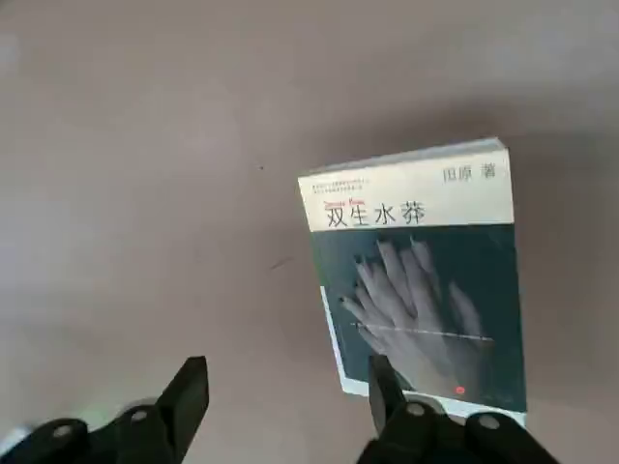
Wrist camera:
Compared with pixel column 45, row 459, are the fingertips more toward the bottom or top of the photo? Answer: The fingertips are closer to the top edge than pixel column 45, row 459.
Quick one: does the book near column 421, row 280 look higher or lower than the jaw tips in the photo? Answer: The book near column 421, row 280 is higher in the photo.
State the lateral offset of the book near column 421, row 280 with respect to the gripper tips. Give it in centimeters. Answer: For the book near column 421, row 280: 9.8 cm to the right.
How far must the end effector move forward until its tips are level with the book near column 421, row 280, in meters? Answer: 0.152 m ahead.
